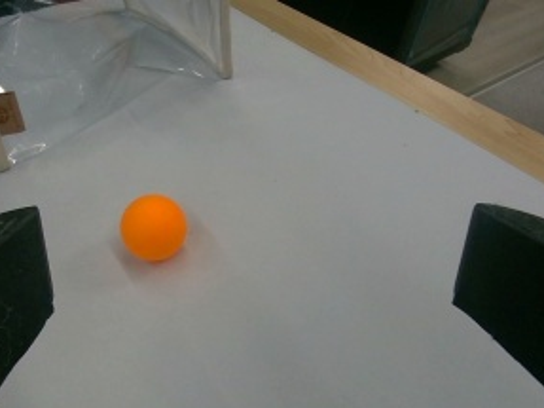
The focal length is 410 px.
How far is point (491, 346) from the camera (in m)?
0.227
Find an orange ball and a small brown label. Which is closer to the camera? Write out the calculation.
Orange ball: pixel (152, 221), depth ≈ 23.8 cm
Small brown label: pixel (4, 105), depth ≈ 28.4 cm
Depths: 23.8 < 28.4
Answer: orange ball
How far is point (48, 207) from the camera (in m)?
0.288
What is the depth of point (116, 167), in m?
0.317
